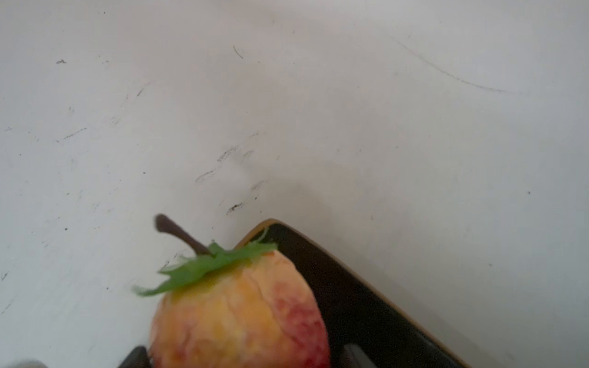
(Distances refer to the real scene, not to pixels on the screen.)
Operator: If I drew a straight line from pixel <13, 183> to pixel <425, 182>, how long would it be? Round it.
Robot: 0.23 meters
Operator: Looking at this photo, what's the depth of pixel <393, 193>? Round it.
Robot: 0.17 meters
Operator: I'd like the distance from the camera to pixel <521, 184>. Round it.
Robot: 0.17 meters
Operator: Tell me the distance from the camera to pixel <425, 182>. Round it.
Robot: 0.17 meters
